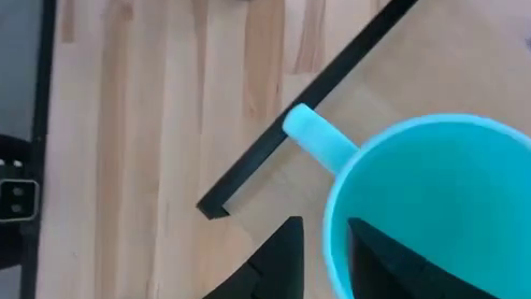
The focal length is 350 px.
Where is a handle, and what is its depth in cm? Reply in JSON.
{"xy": [314, 133], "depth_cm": 13.8}
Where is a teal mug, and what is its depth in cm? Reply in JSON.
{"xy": [488, 187], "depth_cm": 14.7}
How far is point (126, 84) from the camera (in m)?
0.397
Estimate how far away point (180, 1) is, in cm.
39.6
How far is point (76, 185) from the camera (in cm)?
39.6
